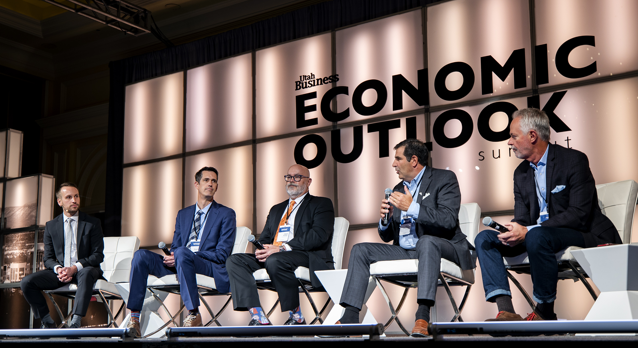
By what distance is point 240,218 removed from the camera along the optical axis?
20.6ft

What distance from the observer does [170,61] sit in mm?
7158

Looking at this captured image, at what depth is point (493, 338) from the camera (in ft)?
5.75

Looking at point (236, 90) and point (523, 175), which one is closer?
point (523, 175)

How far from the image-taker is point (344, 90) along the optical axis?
5.81 meters

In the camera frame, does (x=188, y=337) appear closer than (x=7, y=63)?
Yes

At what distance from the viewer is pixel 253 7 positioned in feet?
23.2

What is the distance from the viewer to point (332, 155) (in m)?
5.80

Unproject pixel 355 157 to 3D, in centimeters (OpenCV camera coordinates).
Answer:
(33, -15, 568)

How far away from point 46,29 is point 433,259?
686 centimetres

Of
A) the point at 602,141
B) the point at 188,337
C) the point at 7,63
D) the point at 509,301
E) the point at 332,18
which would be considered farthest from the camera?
the point at 7,63

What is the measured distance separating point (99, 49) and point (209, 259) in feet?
16.3

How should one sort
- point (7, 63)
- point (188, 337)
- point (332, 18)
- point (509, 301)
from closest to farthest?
point (188, 337) < point (509, 301) < point (332, 18) < point (7, 63)

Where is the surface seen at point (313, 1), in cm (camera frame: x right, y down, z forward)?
(-6, -181, 670)

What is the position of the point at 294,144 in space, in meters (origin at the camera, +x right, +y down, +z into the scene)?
(-0.24, -0.28, 6.07)

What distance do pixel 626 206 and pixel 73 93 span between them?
293 inches

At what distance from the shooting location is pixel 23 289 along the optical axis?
4.82 metres

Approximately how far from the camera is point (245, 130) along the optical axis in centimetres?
642

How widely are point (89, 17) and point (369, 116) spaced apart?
3252 millimetres

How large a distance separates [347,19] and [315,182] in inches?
61.2

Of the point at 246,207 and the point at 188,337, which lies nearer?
the point at 188,337

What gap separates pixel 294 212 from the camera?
177 inches

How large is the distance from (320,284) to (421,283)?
3.28ft
